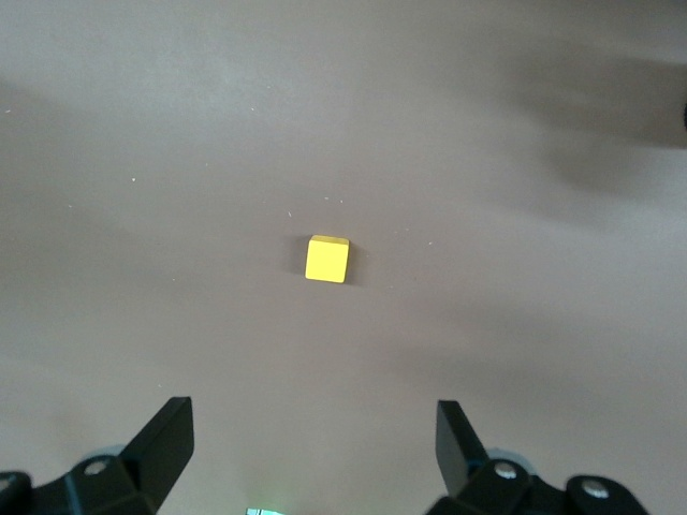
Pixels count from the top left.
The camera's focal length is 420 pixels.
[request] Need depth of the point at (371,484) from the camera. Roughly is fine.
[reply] roughly 644 millimeters
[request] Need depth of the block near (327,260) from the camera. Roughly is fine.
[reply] roughly 525 millimeters
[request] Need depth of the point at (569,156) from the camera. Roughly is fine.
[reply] roughly 526 millimeters
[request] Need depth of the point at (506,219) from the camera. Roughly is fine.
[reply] roughly 548 millimeters
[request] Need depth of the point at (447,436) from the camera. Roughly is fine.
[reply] roughly 133 millimeters
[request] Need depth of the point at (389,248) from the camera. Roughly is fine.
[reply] roughly 566 millimeters
